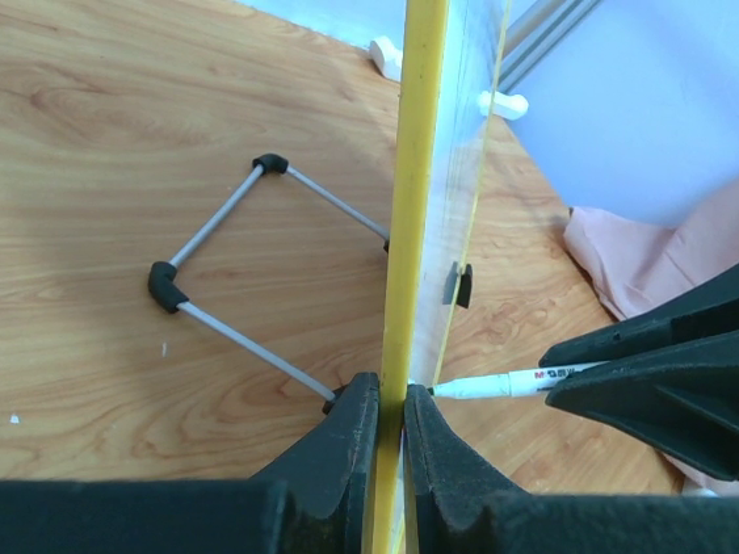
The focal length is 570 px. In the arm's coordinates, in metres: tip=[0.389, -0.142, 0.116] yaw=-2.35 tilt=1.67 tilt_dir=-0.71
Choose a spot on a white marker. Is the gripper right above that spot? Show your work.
White marker: at (528, 381)
Where the gripper would land: (212, 538)
Offset right in the picture ≈ 0.067 m
Offset up in the picture ≈ 0.044 m
Picture right, in the arm's axes = (cos(yaw), sin(yaw)) = (cos(-2.35), sin(-2.35)) = (-0.703, -0.711)
Picture up, in the arm's axes = (-sin(yaw), cos(yaw)) = (0.711, -0.703)
Move = offset right × picture right + offset up × picture up = 0.067 × (-0.703, -0.711) + 0.044 × (0.711, -0.703) = (-0.016, -0.079) m
Goal = tip + move = (0.389, -0.142) + (-0.016, -0.079) = (0.373, -0.221) m
Length of the move = √((-0.016)² + (-0.079)²) = 0.081 m
Lined up (within 0.02 m)? 0.081 ≥ 0.02, so no
